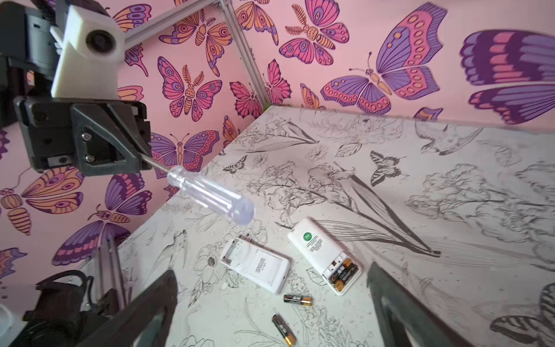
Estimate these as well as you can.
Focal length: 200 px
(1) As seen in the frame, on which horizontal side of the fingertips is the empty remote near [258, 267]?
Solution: Left
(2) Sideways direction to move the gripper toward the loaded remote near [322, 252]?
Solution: Right
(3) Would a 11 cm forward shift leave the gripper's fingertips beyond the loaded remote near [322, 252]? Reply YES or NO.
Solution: NO
